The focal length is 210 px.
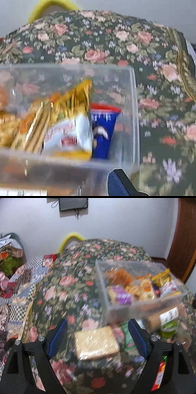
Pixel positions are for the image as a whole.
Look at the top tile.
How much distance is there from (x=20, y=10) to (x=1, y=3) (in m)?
0.162

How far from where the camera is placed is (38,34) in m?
0.596

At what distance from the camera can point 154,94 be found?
0.454 m

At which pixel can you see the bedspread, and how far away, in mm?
[168, 85], 483 mm

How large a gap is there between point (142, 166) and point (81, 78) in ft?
0.460

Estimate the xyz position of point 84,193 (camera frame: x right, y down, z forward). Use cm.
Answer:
(-0.8, 7.8, 16.1)

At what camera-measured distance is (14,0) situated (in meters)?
1.382

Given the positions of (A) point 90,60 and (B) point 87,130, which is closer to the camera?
(B) point 87,130

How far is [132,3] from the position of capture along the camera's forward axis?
4.662 ft

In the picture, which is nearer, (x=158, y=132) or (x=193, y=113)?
(x=158, y=132)

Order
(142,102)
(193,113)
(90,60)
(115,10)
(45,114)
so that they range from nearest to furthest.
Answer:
1. (45,114)
2. (193,113)
3. (142,102)
4. (90,60)
5. (115,10)

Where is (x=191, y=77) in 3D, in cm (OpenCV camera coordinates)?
(24.7, -5.6, 51.0)

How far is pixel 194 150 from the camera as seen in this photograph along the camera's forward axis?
0.783 ft

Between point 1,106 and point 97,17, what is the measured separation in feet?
1.798

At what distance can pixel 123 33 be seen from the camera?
0.633m

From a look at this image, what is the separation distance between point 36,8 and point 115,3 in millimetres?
579

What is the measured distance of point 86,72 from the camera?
0.283 meters

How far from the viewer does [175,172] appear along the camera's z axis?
0.217 metres
